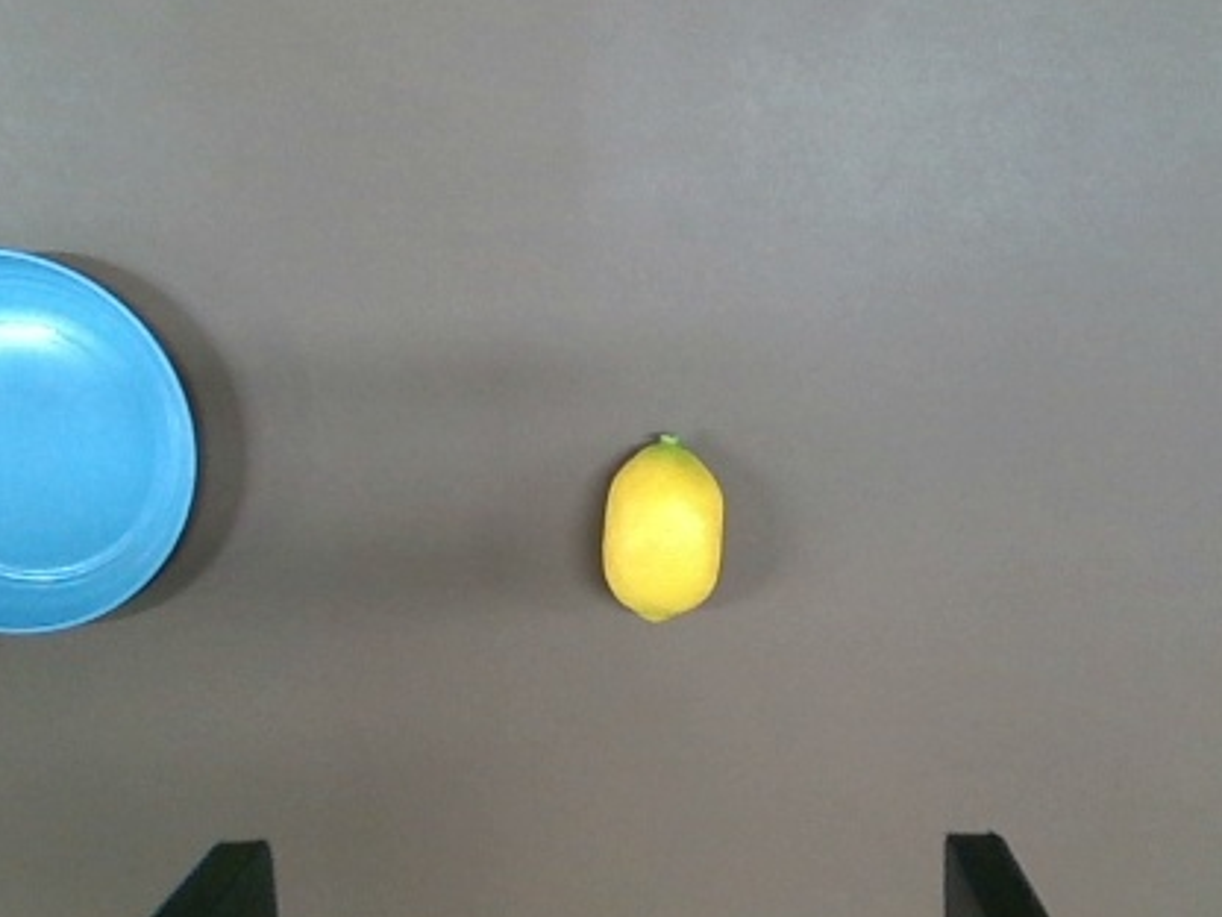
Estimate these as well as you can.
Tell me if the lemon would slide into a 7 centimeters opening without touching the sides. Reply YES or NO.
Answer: YES
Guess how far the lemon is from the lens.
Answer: Approximately 54.8 centimeters
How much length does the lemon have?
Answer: Approximately 9.1 centimeters
